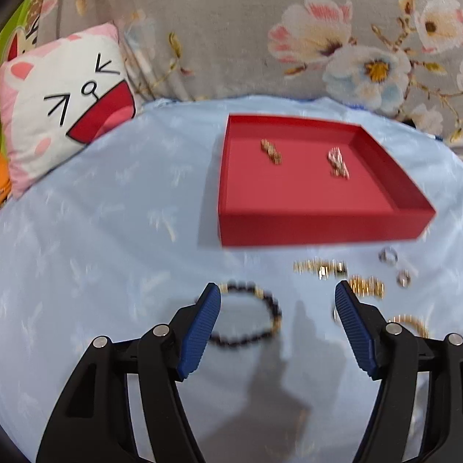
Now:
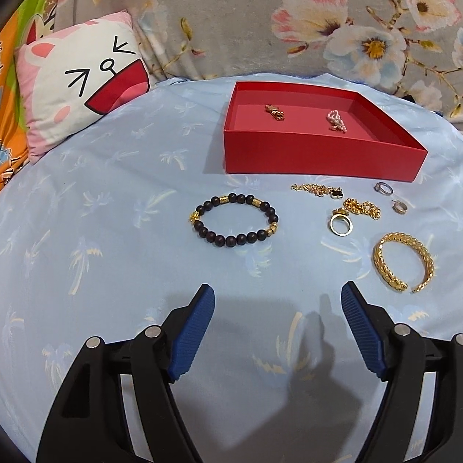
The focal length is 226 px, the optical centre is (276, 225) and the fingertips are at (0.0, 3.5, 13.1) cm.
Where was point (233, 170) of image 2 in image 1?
[230, 243]
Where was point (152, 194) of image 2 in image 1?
[144, 275]
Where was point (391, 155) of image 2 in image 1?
[398, 220]
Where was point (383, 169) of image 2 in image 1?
[388, 231]
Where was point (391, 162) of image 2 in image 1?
[397, 225]
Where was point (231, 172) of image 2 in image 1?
[227, 245]
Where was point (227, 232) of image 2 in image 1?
[229, 331]
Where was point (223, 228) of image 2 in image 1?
[224, 327]
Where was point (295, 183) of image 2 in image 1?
[297, 259]
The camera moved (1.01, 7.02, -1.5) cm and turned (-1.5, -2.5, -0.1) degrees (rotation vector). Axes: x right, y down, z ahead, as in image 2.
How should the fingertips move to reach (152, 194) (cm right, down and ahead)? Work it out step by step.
Match in image 1: (144, 275)
Lens distortion: too large to triangulate
Depth by eye ≈ 19.7 cm
Right of the camera ≈ -12.1 cm
Down from the camera ≈ -3.1 cm
From the fingertips = (right, down, depth) − fingertips = (-12.1, -3.1, 19.7) − (0.0, 3.5, 13.1) = (-12.1, -6.6, 6.6) cm
Between the fingers? no
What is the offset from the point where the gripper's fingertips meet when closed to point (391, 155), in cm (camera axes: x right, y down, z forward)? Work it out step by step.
Match in image 1: (398, 220)
Lens distortion: too large to triangulate
Depth by eye ≈ 22.5 cm
Right of the camera ≈ 13.2 cm
Down from the camera ≈ -8.0 cm
From the fingertips = (right, down, depth) − fingertips = (13.2, -8.0, 22.5) − (0.0, 3.5, 13.1) = (13.2, -11.5, 9.4) cm
Between the fingers? no
